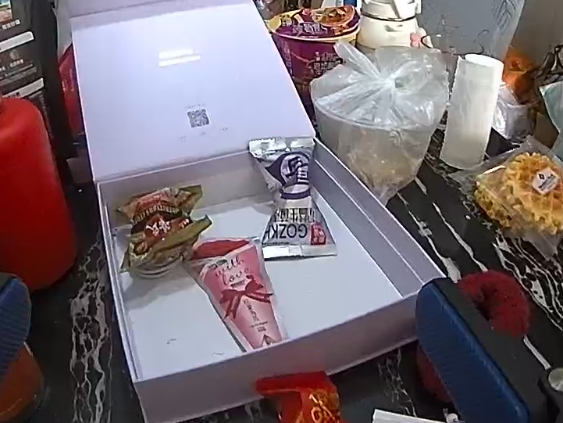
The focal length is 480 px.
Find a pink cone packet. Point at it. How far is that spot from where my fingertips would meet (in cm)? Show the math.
Where the fingertips would meet: pixel (217, 265), depth ≈ 13.1 cm
Pink cone packet: pixel (240, 299), depth ≈ 35.6 cm
Ahead = object depth − fingertip depth = 35.6 − 13.1 = 22.5 cm
Right of the fingertips ≈ 1.8 cm
Down from the fingertips ≈ 8.8 cm
Distance = √(ahead² + right² + down²) = √(22.5² + 1.8² + 8.8²) = 24.2 cm
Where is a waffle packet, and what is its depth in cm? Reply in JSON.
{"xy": [529, 194], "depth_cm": 37.6}
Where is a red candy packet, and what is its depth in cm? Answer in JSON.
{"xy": [307, 413], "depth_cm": 24.9}
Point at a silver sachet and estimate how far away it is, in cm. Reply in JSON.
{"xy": [291, 206], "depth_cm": 41.6}
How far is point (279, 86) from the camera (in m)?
0.506
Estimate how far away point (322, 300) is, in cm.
36.3
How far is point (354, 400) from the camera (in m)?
0.283
